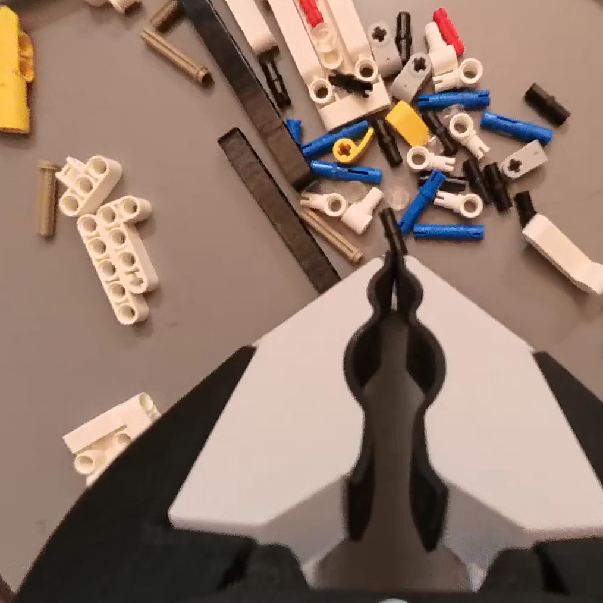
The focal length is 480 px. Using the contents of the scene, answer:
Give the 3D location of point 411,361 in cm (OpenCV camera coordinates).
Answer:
(2.7, 1.4, 11.1)

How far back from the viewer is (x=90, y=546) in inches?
2.68

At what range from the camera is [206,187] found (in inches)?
6.97

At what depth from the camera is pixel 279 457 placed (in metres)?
0.075

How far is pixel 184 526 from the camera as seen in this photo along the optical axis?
0.068 m

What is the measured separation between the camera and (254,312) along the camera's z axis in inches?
6.98

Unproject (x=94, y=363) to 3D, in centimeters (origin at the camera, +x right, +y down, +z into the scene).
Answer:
(-7.1, 2.2, 19.2)

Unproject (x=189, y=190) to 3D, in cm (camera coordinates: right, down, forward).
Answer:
(-3.6, -3.9, 17.9)

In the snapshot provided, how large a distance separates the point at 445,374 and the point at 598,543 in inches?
1.46

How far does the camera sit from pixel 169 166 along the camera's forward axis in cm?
17.9

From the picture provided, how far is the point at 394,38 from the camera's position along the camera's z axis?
0.157 metres

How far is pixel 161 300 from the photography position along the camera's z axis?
0.185 meters

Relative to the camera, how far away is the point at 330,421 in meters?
0.080
